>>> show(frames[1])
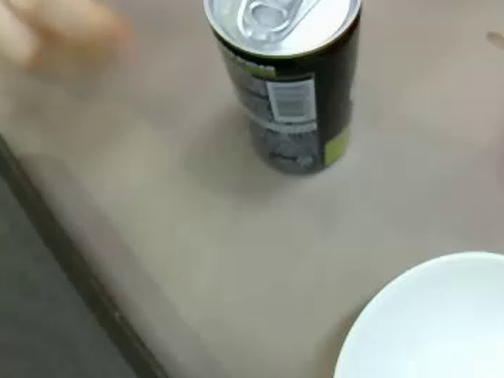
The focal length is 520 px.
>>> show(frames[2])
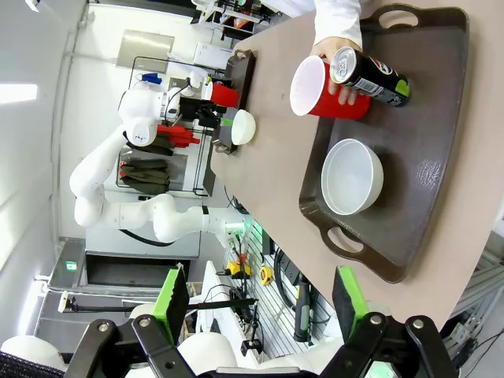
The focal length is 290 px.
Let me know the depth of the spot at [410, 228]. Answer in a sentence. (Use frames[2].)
Along the camera's viewing axis, the spot at [410, 228] is 35.1 centimeters out.

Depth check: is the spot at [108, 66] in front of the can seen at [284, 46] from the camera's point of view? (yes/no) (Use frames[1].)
No

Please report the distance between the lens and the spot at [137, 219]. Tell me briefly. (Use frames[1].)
The spot at [137, 219] sits 25.9 centimeters from the camera.

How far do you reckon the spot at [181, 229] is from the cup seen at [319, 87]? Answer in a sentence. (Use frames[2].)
From the spot at [181, 229] to the cup seen at [319, 87] it is 86.1 centimeters.

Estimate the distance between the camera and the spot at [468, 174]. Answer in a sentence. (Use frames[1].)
As far as I can tell, the spot at [468, 174] is 24.9 centimeters from the camera.

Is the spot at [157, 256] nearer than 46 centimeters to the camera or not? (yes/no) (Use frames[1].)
Yes

